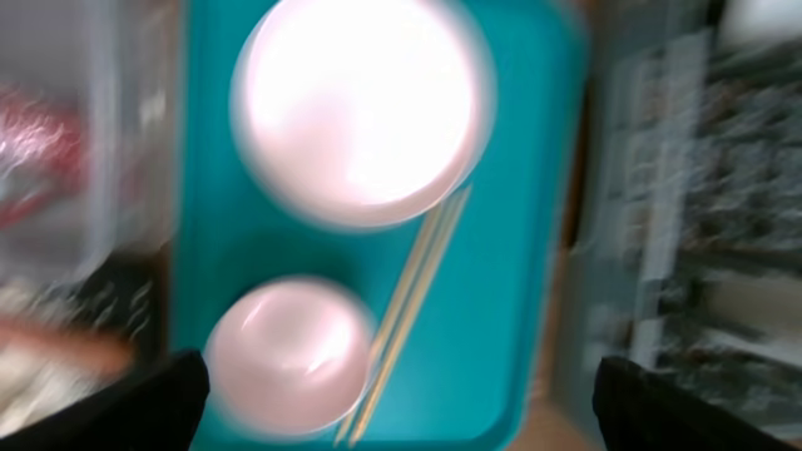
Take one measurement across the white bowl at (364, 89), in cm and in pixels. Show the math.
Physical size: about 20.9 cm
Opposite edges: (232, 114), (494, 114)
Apparent size = 494 - 232 = 262 px
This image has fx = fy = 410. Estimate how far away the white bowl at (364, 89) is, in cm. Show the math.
Depth = focal length * physical size / apparent size = 410 * 20.9 / 262 = 32.7 cm
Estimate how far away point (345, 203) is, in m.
0.329
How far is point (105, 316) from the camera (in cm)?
31.2
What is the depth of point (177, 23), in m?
0.293
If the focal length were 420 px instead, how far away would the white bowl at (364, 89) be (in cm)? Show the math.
Depth = focal length * physical size / apparent size = 420 * 20.9 / 262 = 33.5 cm
